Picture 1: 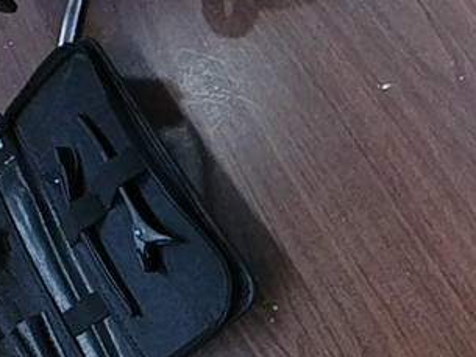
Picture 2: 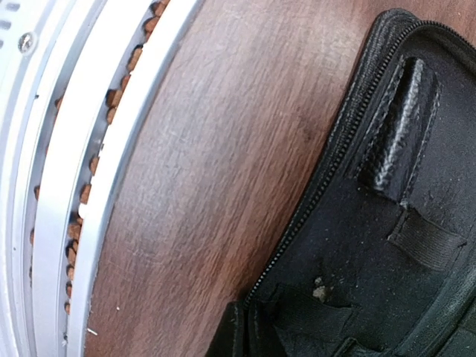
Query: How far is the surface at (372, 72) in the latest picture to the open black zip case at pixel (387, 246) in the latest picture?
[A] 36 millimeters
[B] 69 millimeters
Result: B
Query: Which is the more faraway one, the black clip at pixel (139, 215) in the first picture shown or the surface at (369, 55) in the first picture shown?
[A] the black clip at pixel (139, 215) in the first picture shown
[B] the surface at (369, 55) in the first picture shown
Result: B
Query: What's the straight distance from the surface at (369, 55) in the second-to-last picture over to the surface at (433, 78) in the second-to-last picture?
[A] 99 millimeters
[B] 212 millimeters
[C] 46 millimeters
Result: C
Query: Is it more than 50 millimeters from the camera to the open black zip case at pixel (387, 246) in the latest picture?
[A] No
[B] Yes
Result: B
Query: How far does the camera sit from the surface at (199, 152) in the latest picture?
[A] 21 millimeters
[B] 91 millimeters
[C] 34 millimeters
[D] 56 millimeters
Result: B
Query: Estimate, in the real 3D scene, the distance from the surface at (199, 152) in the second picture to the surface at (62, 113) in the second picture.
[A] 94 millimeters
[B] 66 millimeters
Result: B
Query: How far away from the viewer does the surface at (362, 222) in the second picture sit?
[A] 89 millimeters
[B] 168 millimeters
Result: A
